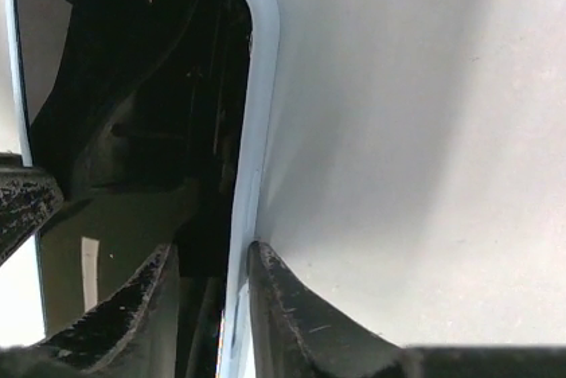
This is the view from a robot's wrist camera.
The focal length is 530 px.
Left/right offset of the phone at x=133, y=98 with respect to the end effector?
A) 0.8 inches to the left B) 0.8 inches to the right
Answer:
A
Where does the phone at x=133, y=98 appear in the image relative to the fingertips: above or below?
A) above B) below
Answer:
A
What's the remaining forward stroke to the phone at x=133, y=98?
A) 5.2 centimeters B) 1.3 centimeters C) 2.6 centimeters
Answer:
C
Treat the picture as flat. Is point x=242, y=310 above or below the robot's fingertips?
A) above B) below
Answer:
B
